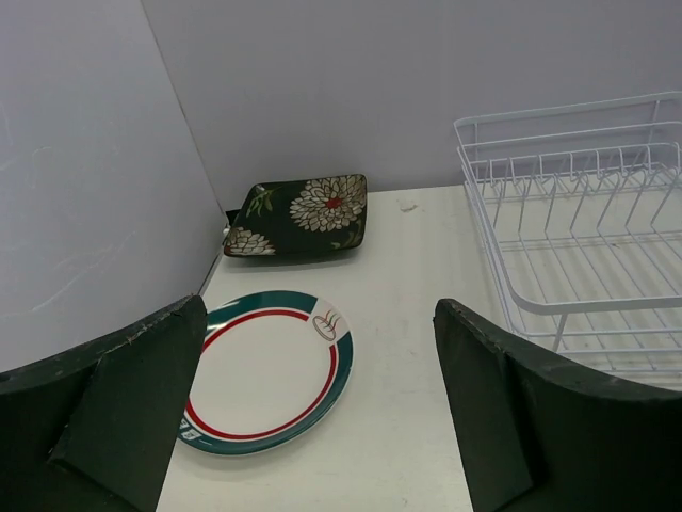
Weighing the spot at pixel column 525, row 402 against the spot at pixel column 347, row 491 for camera distance, the nearer is the spot at pixel column 525, row 402.
Measured from the camera, the spot at pixel column 386, row 204 is 64.0 centimeters away.
In this image, the depth of the spot at pixel column 29, row 155 is roughly 35.4 centimeters.
